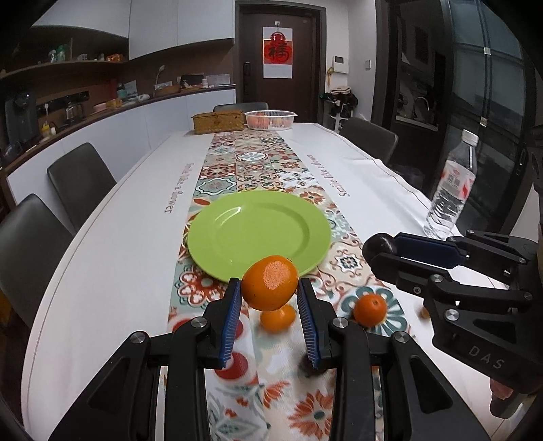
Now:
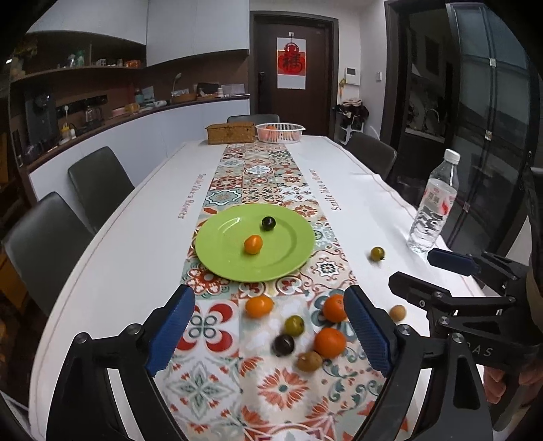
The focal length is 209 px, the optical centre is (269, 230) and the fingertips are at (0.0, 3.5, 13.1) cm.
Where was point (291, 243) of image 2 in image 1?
[302, 234]
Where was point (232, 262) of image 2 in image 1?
[235, 261]
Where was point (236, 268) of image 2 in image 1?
[241, 269]
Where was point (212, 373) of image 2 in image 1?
[227, 407]
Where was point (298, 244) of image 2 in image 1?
[311, 235]
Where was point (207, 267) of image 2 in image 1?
[204, 270]
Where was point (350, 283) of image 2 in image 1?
[376, 278]
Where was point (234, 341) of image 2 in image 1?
[250, 363]
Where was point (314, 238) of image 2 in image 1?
[329, 228]
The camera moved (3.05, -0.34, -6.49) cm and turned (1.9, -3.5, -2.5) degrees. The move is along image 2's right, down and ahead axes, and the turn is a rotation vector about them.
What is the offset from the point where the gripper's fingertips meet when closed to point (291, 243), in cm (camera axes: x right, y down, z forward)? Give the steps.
In image 1: (302, 234)
Lens distortion: small
Without the rotation = (302, 234) rotated by (-1.9, 3.5, 2.5) degrees = (315, 243)
Parallax in x = 315 - 291 = 24 px
Pixels from centre = 315 - 269 = 46 px
Depth = (focal length * move right - pixels from centre * move ahead) / parallax = (209 * 3.05 - 46 * (-6.49)) / 24 = (637.45 - (-298.54)) / 24 = 935.99 / 24 = 39.0 cm
Right of the camera = (x - centre x) * depth / focal length = (291 - 269) * 39.0 / 209 = 4.1 cm
Down from the camera = (y - centre y) * depth / focal length = (243 - 230) * 39.0 / 209 = 2.4 cm
From the fingertips = (right, down, depth) - fingertips = (4.1, 2.4, 39.0) - (0.0, 3.5, 13.1) = (4.1, -1.1, 25.9) cm
Between the fingers? no
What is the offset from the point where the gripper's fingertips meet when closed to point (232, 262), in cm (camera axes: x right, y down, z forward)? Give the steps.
In image 1: (235, 261)
Lens distortion: small
Without the rotation = (235, 261) rotated by (-1.9, 3.5, 2.5) degrees = (246, 267)
Parallax in x = 246 - 232 = 14 px
Pixels from centre = 246 - 269 = -23 px
Depth = (focal length * move right - pixels from centre * move ahead) / parallax = (209 * 3.05 - (-23) * (-6.49)) / 14 = (637.45 - 149.27) / 14 = 488.18 / 14 = 34.9 cm
Right of the camera = (x - centre x) * depth / focal length = (232 - 269) * 34.9 / 209 = -6.2 cm
Down from the camera = (y - centre y) * depth / focal length = (262 - 230) * 34.9 / 209 = 5.3 cm
From the fingertips = (right, down, depth) - fingertips = (-6.2, 5.3, 34.9) - (0.0, 3.5, 13.1) = (-6.2, 1.8, 21.8) cm
Between the fingers? no
